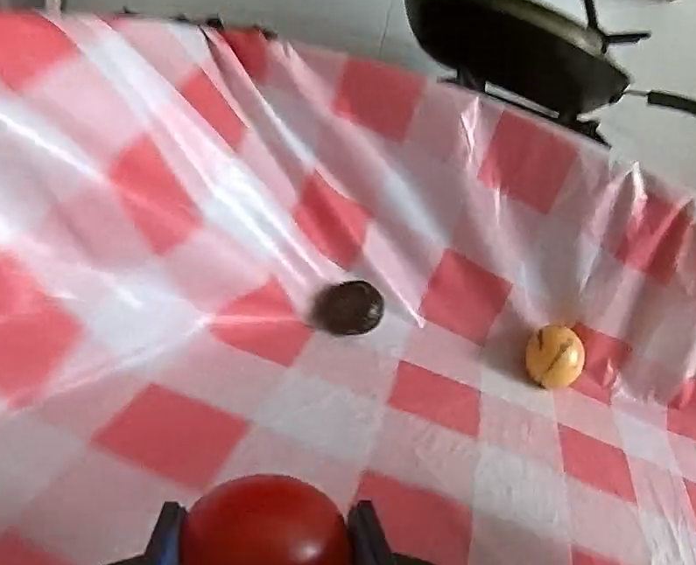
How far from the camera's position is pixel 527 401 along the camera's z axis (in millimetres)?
345

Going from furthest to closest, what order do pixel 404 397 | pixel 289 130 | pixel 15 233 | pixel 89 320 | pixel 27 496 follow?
pixel 289 130, pixel 404 397, pixel 89 320, pixel 15 233, pixel 27 496

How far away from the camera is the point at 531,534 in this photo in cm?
23.0

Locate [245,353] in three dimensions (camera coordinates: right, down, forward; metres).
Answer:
(-0.058, 0.040, 0.300)

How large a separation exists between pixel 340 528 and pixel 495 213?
0.988 ft

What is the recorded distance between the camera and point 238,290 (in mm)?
312

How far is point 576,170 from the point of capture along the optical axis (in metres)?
0.35

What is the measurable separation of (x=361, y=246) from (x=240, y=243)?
3.91 inches

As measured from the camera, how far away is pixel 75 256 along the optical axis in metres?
0.23

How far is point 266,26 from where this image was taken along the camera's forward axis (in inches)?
36.95

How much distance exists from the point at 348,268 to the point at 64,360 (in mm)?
209

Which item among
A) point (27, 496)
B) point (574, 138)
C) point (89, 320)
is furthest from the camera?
point (574, 138)

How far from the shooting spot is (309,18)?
0.92 meters

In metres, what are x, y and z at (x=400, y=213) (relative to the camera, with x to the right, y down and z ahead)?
(0.038, -0.050, 0.385)

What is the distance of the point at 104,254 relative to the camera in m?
0.24

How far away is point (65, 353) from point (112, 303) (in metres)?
0.04

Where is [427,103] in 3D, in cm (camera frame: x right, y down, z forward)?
(5.7, -12.5, 35.9)

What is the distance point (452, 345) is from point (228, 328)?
16.0 cm

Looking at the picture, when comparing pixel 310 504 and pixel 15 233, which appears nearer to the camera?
pixel 310 504

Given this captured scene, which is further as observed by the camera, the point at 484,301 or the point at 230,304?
the point at 484,301

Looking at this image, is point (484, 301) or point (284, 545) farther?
point (484, 301)

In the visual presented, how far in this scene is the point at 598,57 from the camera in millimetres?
533

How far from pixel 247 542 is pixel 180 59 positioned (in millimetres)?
315
